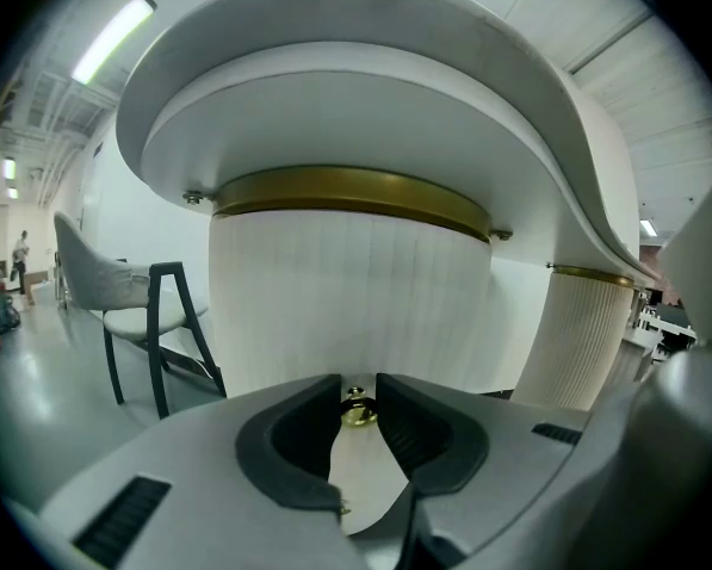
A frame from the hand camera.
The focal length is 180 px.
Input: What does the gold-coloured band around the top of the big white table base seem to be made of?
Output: It seems to be made of metal, or something finished to look like it.
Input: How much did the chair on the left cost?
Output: The photo can't tell us what the chair cost.
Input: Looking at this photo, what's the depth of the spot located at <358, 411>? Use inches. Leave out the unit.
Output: 3.8
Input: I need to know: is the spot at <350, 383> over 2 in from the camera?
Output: Yes.
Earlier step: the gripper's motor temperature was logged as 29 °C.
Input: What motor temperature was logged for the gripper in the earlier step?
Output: 29 °C
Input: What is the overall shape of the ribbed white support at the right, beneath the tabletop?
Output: It is shaped like a column, roughly cylindrical.
